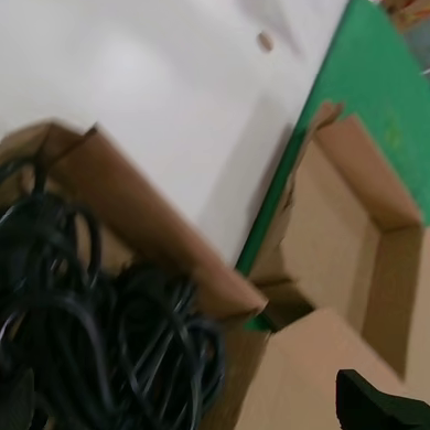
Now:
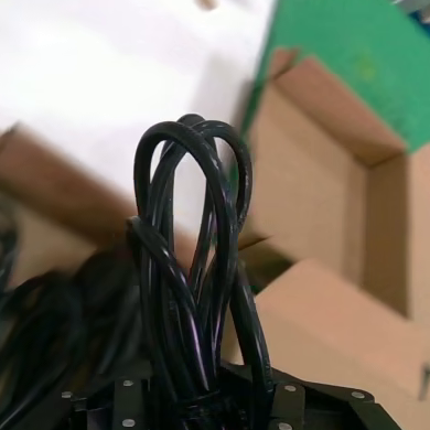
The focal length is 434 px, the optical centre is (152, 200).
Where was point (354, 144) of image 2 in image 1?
[375, 207]
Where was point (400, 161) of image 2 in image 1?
[415, 232]
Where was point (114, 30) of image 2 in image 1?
[181, 53]
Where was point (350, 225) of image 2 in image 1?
[358, 282]
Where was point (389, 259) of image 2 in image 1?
[391, 323]
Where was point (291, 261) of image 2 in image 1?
[312, 307]
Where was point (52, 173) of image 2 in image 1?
[117, 179]
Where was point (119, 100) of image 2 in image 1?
[175, 121]
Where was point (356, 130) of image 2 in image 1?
[380, 194]
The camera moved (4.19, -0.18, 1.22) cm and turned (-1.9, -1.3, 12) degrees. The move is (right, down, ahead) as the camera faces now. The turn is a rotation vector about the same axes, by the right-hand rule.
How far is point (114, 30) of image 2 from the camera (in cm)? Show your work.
Match in image 1: (181, 53)
Lens distortion: small
Corrected for the turn = (181, 53) rotated by (1.9, 1.3, -12) degrees = (158, 33)
Disparity in x = 158 − 114 = 44 px
Pixels from centre = 158 − 152 = 6 px
Depth = (focal length × move right − pixels from centre × move ahead) ÷ disparity = (434 × 4.19 − 6 × 1.22) ÷ 44 = (1818.46 − 7.32) ÷ 44 = 1811.14 ÷ 44 = 41.2 cm
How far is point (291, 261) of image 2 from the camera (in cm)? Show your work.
Match in image 1: (312, 307)
Lens distortion: small
Corrected for the turn = (312, 307) rotated by (1.9, 1.3, -12) degrees = (340, 256)
Disparity in x = 340 − 291 = 49 px
Pixels from centre = 340 − 152 = 188 px
Depth = (focal length × move right − pixels from centre × move ahead) ÷ disparity = (434 × 4.19 − 188 × 1.22) ÷ 49 = (1818.46 − 229.36) ÷ 49 = 1589.1 ÷ 49 = 32.4 cm
